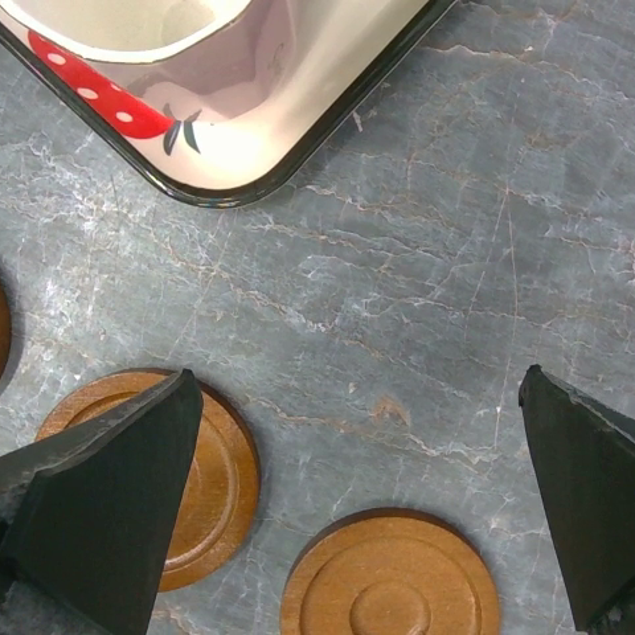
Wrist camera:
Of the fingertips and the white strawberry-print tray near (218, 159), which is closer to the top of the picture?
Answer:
The white strawberry-print tray near (218, 159)
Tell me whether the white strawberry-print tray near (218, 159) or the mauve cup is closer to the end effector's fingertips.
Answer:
The mauve cup
